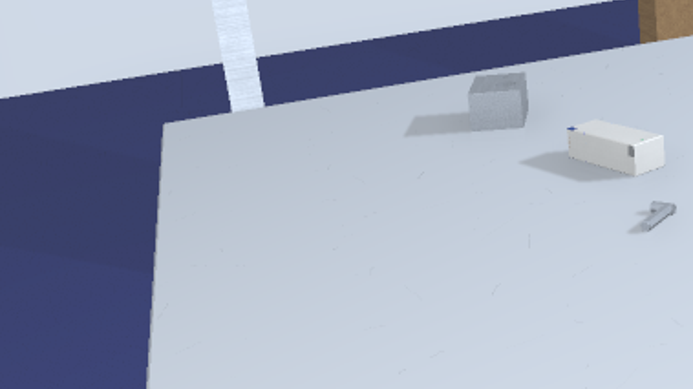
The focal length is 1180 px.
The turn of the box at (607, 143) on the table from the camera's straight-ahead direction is 27°.
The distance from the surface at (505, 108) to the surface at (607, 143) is 16 centimeters.
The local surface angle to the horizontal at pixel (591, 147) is 90°.
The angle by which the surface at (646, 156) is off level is 90°.
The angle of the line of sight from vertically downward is 71°.
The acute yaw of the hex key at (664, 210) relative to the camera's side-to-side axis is 50°.
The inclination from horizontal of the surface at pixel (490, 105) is 90°.
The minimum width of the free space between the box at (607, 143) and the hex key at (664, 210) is 7 centimeters.
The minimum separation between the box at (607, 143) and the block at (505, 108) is 10 centimeters.
